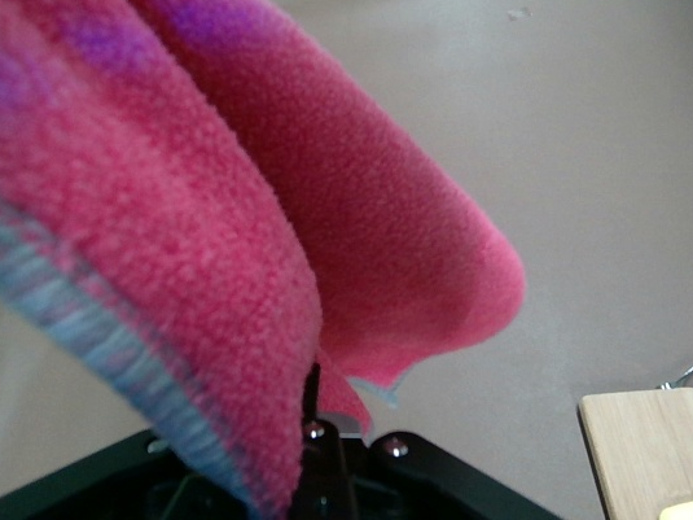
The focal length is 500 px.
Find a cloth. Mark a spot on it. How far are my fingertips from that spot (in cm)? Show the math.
Where the fingertips would meet: pixel (295, 393), depth: about 16.4 cm
Cloth: pixel (170, 157), depth: about 9.1 cm
Ahead = object depth - fingertip depth = 9.1 - 16.4 = -7.3 cm
Right of the fingertips: about -1.8 cm
Down from the fingertips: about -6.9 cm
Total distance = sqrt(ahead^2 + right^2 + down^2) = sqrt((-7.3)^2 + (-1.8)^2 + (-6.9)^2) = 10.2 cm
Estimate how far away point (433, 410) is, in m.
0.422
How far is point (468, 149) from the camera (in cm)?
56.8
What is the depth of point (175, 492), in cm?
9.3
